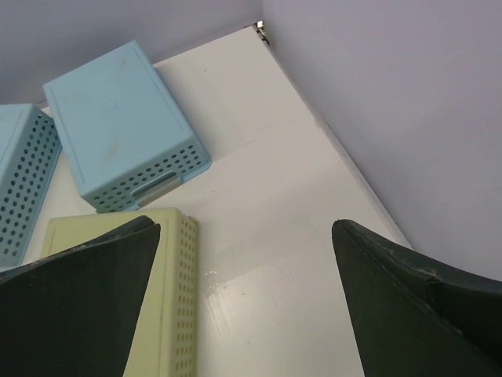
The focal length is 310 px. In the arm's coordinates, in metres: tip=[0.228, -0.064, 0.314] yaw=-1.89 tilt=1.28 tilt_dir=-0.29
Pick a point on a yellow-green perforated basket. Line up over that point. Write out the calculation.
Yellow-green perforated basket: at (162, 349)
Where the gripper would land: (274, 287)
Offset right in the picture ~ -0.119 m
Offset up in the picture ~ -0.072 m
Picture right, in the arm's axes = (cos(yaw), sin(yaw)) = (cos(-1.89), sin(-1.89)) = (-0.314, -0.949)
Picture up, in the arm's axes = (-sin(yaw), cos(yaw)) = (0.949, -0.314)
Move = offset right * picture right + offset up * picture up = -0.119 * (-0.314, -0.949) + (-0.072) * (0.949, -0.314) = (-0.031, 0.136) m
New position = tip + move = (0.228, -0.064) + (-0.031, 0.136) = (0.197, 0.072) m
Distance to move = sqrt((-0.031)**2 + 0.136**2) = 0.139 m
Lined up before the move (within 0.02 m)? 0.139 >= 0.02, so no
